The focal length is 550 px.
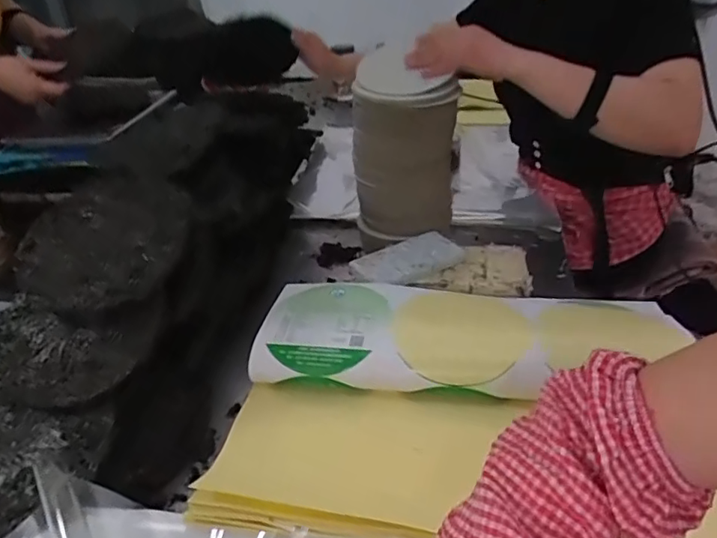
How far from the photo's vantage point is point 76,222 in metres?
0.64

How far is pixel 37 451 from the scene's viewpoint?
0.54 metres

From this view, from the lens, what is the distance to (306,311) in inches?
27.26

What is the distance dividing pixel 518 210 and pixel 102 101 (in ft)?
2.87

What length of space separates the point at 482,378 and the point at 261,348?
0.848ft

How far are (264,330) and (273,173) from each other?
0.42 metres

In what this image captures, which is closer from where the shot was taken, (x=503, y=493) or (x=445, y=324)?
(x=503, y=493)

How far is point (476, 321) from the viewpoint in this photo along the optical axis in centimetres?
63.1

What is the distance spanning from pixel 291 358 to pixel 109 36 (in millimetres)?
1367

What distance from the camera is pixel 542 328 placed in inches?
25.23

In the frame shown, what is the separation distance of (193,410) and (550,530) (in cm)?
42.1

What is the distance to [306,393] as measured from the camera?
2.066ft

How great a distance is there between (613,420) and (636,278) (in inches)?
33.04

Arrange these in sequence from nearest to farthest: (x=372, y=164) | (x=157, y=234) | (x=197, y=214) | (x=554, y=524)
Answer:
1. (x=554, y=524)
2. (x=157, y=234)
3. (x=197, y=214)
4. (x=372, y=164)

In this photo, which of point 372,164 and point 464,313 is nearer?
point 464,313

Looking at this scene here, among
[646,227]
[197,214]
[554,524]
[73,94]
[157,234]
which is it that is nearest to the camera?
[554,524]

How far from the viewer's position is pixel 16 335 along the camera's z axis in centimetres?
60.1

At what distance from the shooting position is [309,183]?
120.1 centimetres

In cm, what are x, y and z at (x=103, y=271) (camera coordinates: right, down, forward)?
(-28.7, 0.3, 61.1)

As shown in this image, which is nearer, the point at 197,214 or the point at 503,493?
the point at 503,493

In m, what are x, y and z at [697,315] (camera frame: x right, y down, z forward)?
(0.657, 0.091, 1.064)

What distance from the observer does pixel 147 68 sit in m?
1.61

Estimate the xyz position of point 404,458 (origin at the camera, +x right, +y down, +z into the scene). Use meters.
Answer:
(0.048, 0.196, 0.564)
